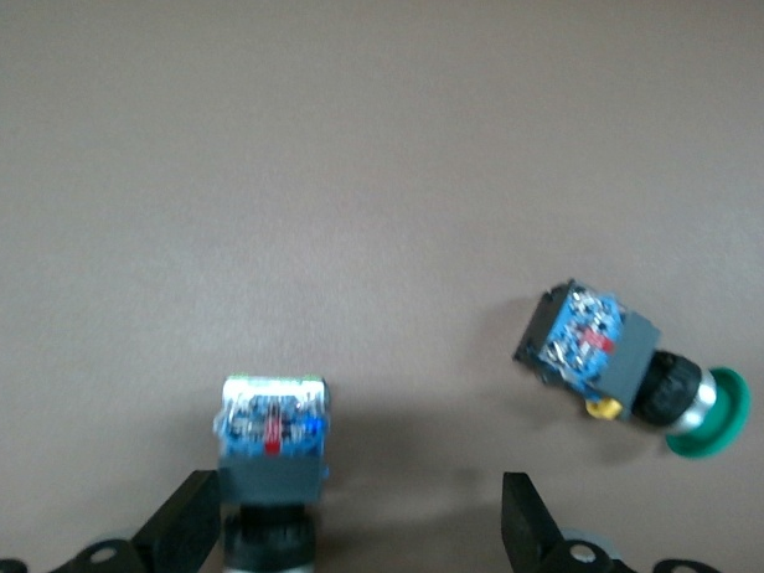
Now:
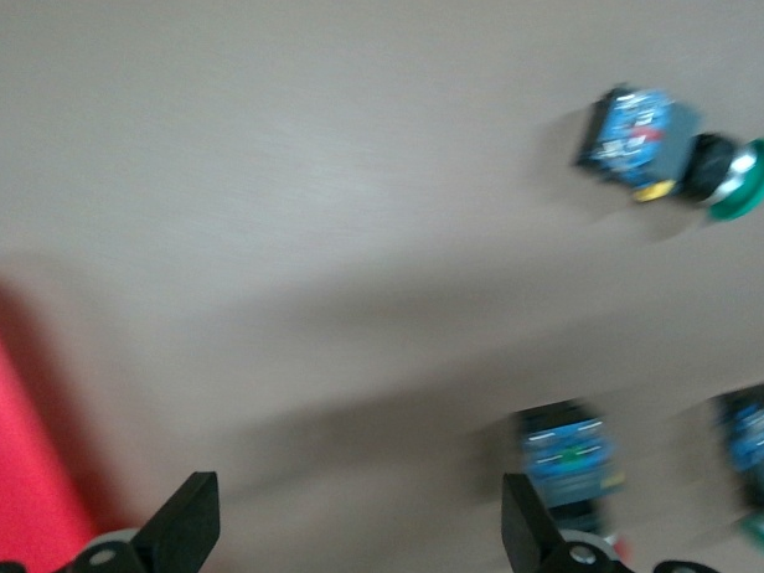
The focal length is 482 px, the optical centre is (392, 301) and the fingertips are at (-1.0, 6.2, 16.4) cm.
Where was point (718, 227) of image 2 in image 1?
[681, 464]
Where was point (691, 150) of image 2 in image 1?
[646, 368]
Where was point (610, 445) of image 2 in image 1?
out of view
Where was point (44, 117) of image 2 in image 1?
out of view
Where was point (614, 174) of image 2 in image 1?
[560, 378]
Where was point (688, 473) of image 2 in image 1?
out of view
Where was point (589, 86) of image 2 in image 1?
[539, 275]
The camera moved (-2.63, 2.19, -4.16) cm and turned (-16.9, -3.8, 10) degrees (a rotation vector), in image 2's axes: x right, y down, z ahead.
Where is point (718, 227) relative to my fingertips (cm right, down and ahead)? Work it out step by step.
In image 1: (681, 464)
Lens distortion: small
Corrected for the turn = (681, 464) rotated by (16.9, 3.8, -10) degrees = (726, 266)
Disparity in y = 266 - 227 = 39 px
Pixels from centre = 266 - 301 = -35 px
Depth = (focal length × move down - pixels from centre × move ahead) / disparity = (482 × 2.19 - (-35) × (-4.16)) / 39 = (1055.58 - 145.6) / 39 = 909.98 / 39 = 23.3 cm
Right of the camera ≈ 15.9 cm
Down from the camera ≈ -3.6 cm
Offset = (right, down, depth) - fingertips = (15.9, -3.6, 23.3) - (-1.0, 6.2, 16.4) = (16.9, -9.8, 6.9) cm
Between the fingers? no
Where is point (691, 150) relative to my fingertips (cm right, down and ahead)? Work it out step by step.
In image 1: (646, 368)
Lens distortion: small, but the parallax is too slight for a reliable depth
Depth ≈ 21.2 cm
Right of the camera ≈ 13.3 cm
Down from the camera ≈ -6.7 cm
Offset = (right, down, depth) - fingertips = (13.3, -6.7, 21.2) - (-1.0, 6.2, 16.4) = (14.3, -12.9, 4.8) cm
Between the fingers? no
